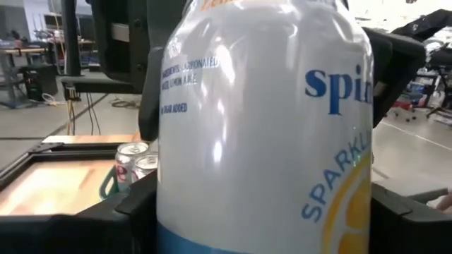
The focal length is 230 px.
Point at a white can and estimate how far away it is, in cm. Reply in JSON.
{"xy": [265, 136], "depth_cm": 5.6}
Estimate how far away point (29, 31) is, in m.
3.759
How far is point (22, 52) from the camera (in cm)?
370.0
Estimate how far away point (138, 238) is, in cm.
6.4
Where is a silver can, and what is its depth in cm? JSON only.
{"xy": [131, 150], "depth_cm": 41.8}
